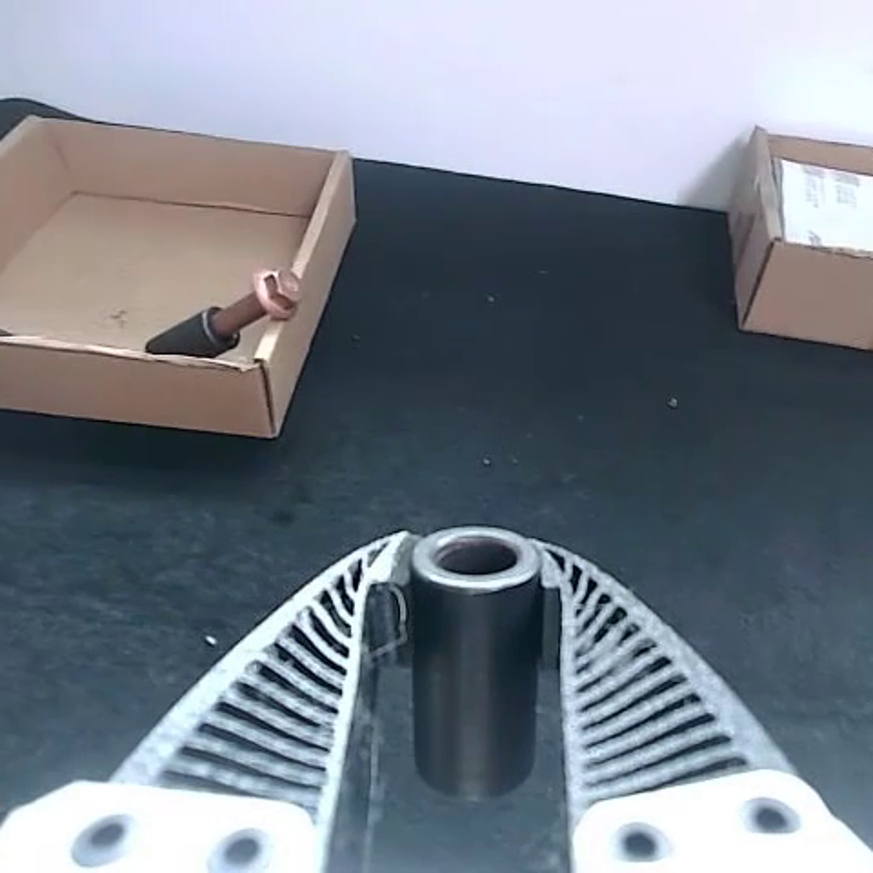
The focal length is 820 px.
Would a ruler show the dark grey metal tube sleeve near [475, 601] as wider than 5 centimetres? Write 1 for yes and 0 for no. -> 0
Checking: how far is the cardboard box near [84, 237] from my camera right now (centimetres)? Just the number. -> 38.2
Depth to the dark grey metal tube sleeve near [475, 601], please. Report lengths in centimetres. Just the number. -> 11.2
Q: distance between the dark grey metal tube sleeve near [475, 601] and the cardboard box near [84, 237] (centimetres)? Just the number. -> 35.4
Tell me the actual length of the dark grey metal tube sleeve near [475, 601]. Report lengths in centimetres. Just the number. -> 4.1
